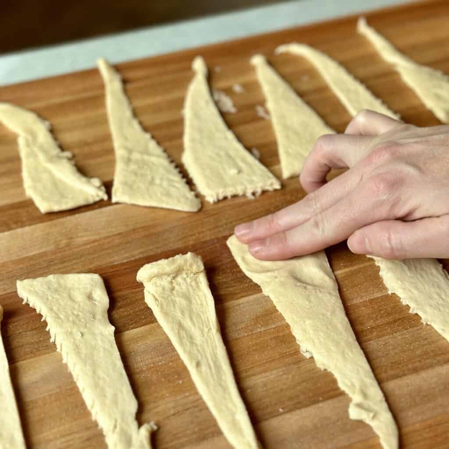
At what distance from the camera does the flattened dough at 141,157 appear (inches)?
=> 22.4 inches
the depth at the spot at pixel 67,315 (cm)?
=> 47.2 centimetres
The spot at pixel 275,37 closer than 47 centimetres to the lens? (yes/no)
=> No
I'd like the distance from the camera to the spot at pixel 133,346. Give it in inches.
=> 18.3 inches
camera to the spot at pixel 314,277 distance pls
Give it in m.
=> 0.493 metres
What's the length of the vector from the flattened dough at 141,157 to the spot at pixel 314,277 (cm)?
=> 14.9 centimetres
